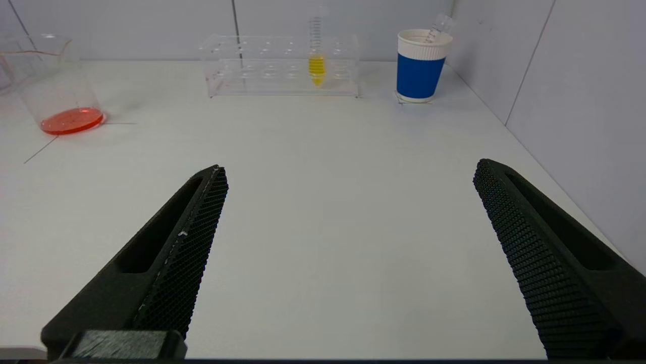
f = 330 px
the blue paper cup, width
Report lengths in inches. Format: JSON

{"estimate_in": 2.5}

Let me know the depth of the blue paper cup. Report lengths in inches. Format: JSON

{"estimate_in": 17.9}

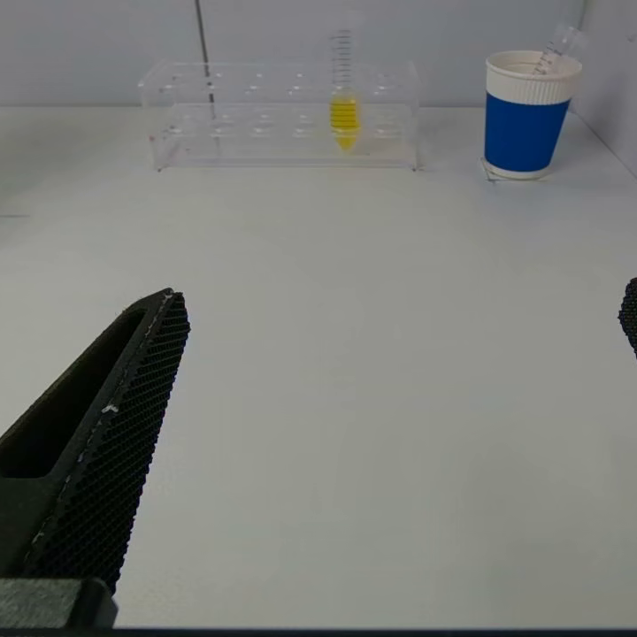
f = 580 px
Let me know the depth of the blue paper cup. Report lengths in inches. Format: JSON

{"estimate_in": 17.9}

